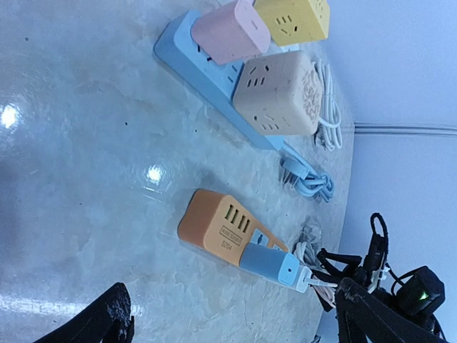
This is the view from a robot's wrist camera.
Tell me the horizontal and vertical moves to align the end effector with the pink adapter at (232, 32). Give it in m. Answer in a sentence.
The end effector points straight at the pink adapter at (232, 32) after shifting 0.001 m to the right and 0.104 m up.
In a straight line, how far is the white charger at (278, 92) from the fingertips in m? Answer in a sentence.
Measured at the fingertips, my distance to the white charger at (278, 92) is 0.140 m.
lateral delta fingertips to the yellow cube at (294, 21)
Give it in m. Answer in a sentence.
Compared with the fingertips, the yellow cube at (294, 21) sits off to the side by 0.064 m to the right.
Looking down the gripper's axis, how far ahead of the tips is the yellow cube at (294, 21) in m? Answer in a sentence.
Along where the gripper points, the separation between its tips and the yellow cube at (294, 21) is 0.194 m.
Distance from the jaw tips to the pink adapter at (232, 32) along the approach axis in m? Answer in a sentence.
Looking down the gripper's axis, the fingertips are behind the pink adapter at (232, 32) by 0.114 m.
